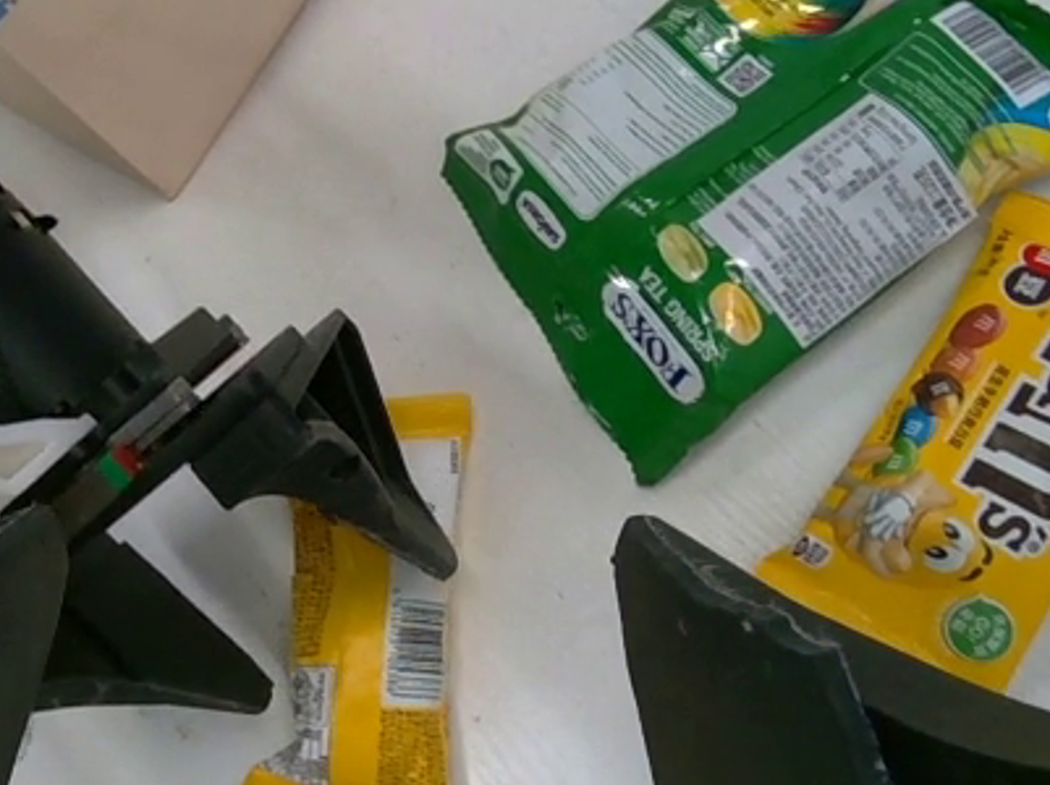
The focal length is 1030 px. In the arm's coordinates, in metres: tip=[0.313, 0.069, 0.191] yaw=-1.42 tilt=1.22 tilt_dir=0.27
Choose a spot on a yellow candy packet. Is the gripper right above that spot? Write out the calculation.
Yellow candy packet: at (941, 542)
Going straight down, the gripper lands at: (538, 654)
Error right in the image ~ 0.111 m
Error up in the image ~ 0.024 m
Image right, in the arm's axes = (cos(yaw), sin(yaw)) = (cos(-1.42), sin(-1.42)) = (0.150, -0.989)
Image up, in the arm's axes = (-sin(yaw), cos(yaw)) = (0.989, 0.150)
Move = error right * image right + error up * image up = 0.111 * (0.150, -0.989) + 0.024 * (0.989, 0.150) = (0.040, -0.106) m
Target = tip + move = (0.313, 0.069) + (0.040, -0.106) = (0.353, -0.037) m
Distance to move = sqrt(0.040**2 + (-0.106)**2) = 0.113 m
Lined up (within 0.02 m)? 0.113 >= 0.02, so no
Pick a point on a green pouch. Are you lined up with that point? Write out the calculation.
Green pouch: at (697, 202)
Going straight down, the gripper lands at: (538, 654)
Error right in the image ~ 0.058 m
Error up in the image ~ 0.126 m
Image right, in the arm's axes = (cos(yaw), sin(yaw)) = (cos(-1.42), sin(-1.42)) = (0.150, -0.989)
Image up, in the arm's axes = (-sin(yaw), cos(yaw)) = (0.989, 0.150)
Move = error right * image right + error up * image up = 0.058 * (0.150, -0.989) + 0.126 * (0.989, 0.150) = (0.133, -0.038) m
Target = tip + move = (0.313, 0.069) + (0.133, -0.038) = (0.446, 0.031) m
Distance to move = sqrt(0.133**2 + (-0.038)**2) = 0.138 m
Lined up (within 0.02 m)? 0.138 >= 0.02, so no
